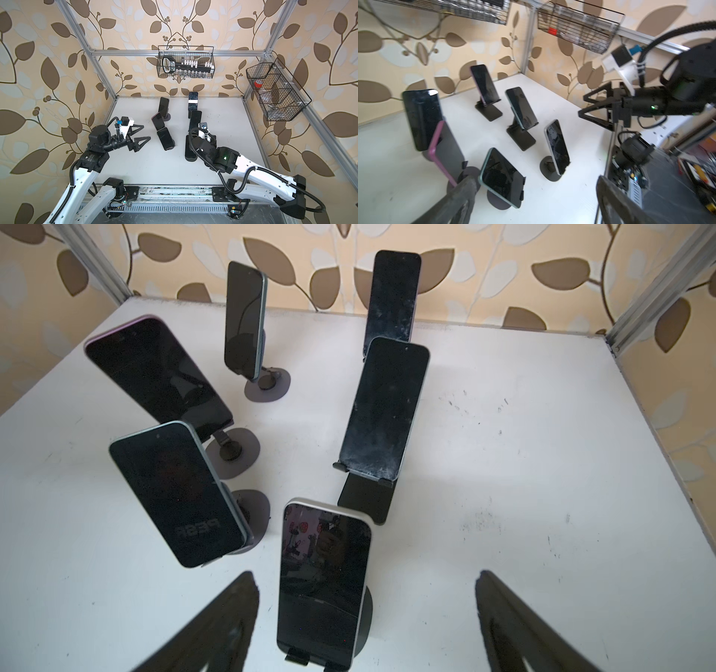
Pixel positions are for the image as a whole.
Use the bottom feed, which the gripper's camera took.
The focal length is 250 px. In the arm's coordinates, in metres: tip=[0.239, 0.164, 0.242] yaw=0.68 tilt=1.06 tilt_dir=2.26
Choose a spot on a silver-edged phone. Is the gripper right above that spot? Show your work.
Silver-edged phone: pixel (323, 581)
Going straight down, the gripper lands at: (367, 610)
Error right in the picture ≈ -0.034 m
Error up in the picture ≈ 0.015 m
Picture right, in the arm's axes = (cos(yaw), sin(yaw)) = (cos(0.68), sin(0.68)) = (0.778, 0.629)
Picture up, in the arm's axes = (-sin(yaw), cos(yaw)) = (-0.629, 0.778)
Move = error right * picture right + error up * picture up = -0.034 * (0.778, 0.629) + 0.015 * (-0.629, 0.778) = (-0.036, -0.010) m
Target = tip + move = (0.239, 0.164) + (-0.036, -0.010) = (0.203, 0.154) m
Distance to move = sqrt((-0.036)^2 + (-0.010)^2) = 0.037 m
Lined up (within 0.02 m)? 0.037 >= 0.02, so no
